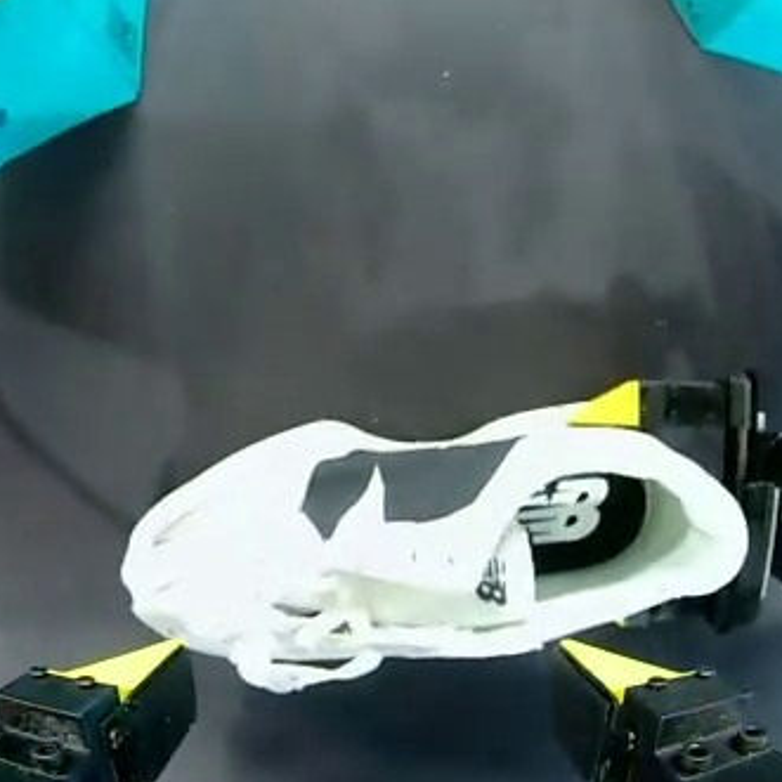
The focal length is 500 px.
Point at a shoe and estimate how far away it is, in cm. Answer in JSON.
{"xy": [348, 544], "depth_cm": 18.8}
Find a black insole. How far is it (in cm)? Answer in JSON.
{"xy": [580, 520], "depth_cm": 22.2}
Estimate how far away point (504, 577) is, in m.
0.178
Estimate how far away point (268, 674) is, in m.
0.181
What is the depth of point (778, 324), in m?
0.245
